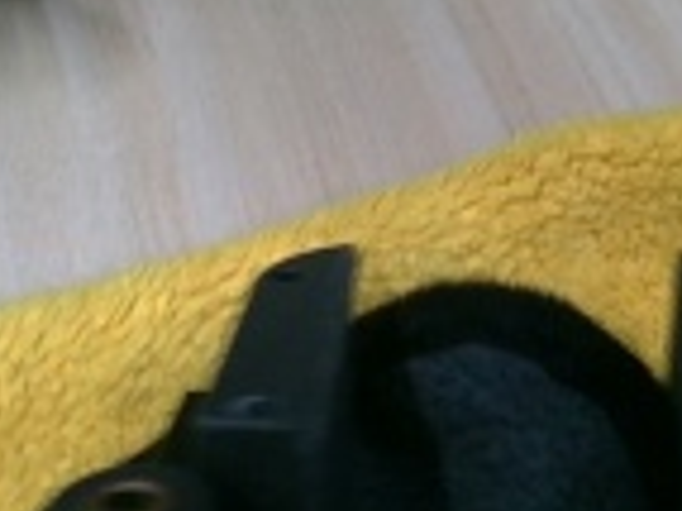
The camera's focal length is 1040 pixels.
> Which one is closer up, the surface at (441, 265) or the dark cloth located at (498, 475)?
dark cloth located at (498, 475)
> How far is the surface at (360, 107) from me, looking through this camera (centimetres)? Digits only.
13.8
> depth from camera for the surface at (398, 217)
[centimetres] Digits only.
11.9
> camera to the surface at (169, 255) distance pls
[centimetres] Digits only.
13.1
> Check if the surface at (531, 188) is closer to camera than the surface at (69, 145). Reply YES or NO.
YES
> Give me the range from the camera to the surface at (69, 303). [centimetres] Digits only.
11.9
